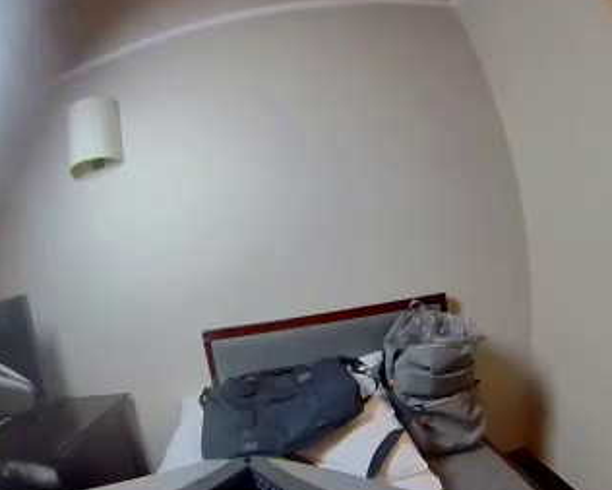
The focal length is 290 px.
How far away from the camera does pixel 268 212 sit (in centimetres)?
104.5

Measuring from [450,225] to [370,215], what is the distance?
310 mm

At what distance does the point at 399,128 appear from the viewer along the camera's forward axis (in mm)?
1119

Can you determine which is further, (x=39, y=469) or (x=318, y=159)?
(x=318, y=159)

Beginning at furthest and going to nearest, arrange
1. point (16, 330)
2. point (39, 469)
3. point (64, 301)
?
point (64, 301) → point (16, 330) → point (39, 469)

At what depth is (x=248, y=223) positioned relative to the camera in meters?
1.036

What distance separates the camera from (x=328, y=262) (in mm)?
1042

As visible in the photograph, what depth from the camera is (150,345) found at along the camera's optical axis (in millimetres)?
967

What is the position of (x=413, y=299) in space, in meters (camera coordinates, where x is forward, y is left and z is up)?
(1.036, -0.386, -0.182)

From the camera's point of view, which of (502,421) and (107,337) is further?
(502,421)

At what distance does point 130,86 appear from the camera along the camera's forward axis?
1.061 metres

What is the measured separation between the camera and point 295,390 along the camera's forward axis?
2.638ft

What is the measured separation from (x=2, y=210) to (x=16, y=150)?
299 millimetres

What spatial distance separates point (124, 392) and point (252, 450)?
2.325ft

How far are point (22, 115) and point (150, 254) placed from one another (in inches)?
40.78

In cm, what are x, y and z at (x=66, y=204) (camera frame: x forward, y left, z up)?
(99.7, 97.7, 22.0)

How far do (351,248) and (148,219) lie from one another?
755 millimetres

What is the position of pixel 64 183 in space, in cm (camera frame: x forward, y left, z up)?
(100.4, 99.1, 31.6)

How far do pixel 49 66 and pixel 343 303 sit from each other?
5.691ft

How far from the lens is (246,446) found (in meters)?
0.603

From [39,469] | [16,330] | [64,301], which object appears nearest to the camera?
[39,469]

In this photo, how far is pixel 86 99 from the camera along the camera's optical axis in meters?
0.941

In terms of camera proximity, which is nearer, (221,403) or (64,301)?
(221,403)
